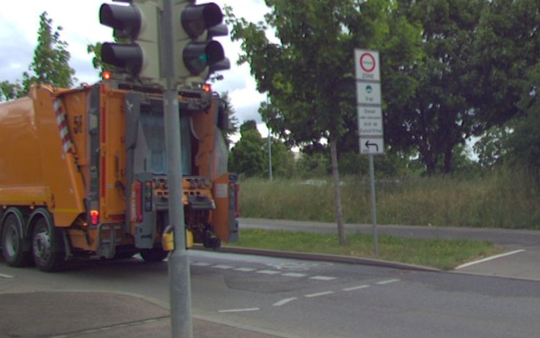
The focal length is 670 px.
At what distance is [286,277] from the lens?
1096cm

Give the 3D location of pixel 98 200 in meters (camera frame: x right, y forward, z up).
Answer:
(-2.71, 11.65, -0.49)

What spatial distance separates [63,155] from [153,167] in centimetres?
148

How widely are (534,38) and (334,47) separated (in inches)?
465

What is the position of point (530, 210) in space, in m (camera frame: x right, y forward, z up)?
(7.08, 17.29, -1.11)

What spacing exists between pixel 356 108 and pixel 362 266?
13.4 feet

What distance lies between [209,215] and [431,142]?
15.9m

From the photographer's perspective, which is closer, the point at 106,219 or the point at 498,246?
the point at 106,219

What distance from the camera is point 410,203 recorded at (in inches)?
832

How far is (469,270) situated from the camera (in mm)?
10676

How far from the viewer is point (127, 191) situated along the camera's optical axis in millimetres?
11630

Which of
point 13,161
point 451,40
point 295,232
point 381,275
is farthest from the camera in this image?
point 451,40

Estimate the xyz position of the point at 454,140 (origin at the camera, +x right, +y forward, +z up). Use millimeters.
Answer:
(7976, 28125, 1197)

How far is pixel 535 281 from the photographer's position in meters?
9.30

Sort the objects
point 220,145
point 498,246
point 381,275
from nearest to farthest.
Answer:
point 381,275 < point 220,145 < point 498,246

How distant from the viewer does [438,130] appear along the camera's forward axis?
28692 mm

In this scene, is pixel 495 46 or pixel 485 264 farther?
pixel 495 46

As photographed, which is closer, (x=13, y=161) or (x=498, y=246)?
(x=498, y=246)

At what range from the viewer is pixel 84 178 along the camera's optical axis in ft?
39.8

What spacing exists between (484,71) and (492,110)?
4.65 m

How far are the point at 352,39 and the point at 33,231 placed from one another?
718cm

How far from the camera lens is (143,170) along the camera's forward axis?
1202 centimetres

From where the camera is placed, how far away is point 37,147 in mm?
13358
